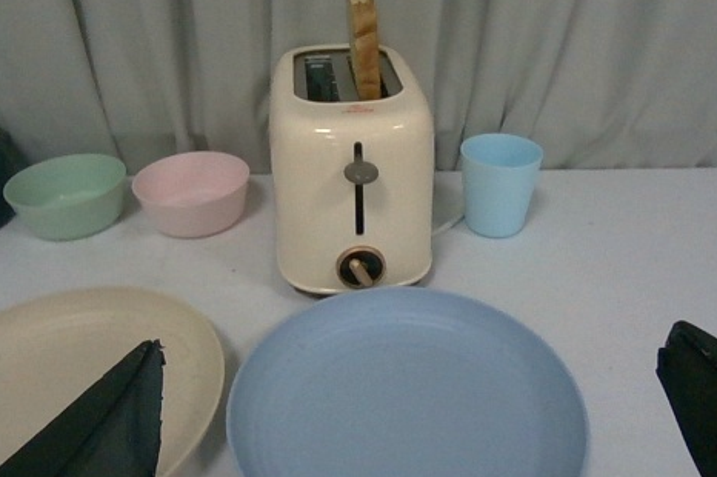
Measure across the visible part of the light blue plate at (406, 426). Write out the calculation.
Physical span ≈ 21.8 cm
Edge pixels: (228, 428), (586, 428)
Span in the image = 586 - 228 = 358 px
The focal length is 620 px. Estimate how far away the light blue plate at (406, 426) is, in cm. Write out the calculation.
Depth = focal length · physical span / span in the image = 620 · 21.8 / 358 = 37.8 cm
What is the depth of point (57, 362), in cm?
45.6
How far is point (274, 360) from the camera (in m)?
0.435
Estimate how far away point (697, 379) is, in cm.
9.0
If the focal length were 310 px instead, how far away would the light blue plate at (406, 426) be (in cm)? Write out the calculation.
Depth = focal length · physical span / span in the image = 310 · 21.8 / 358 = 18.9 cm
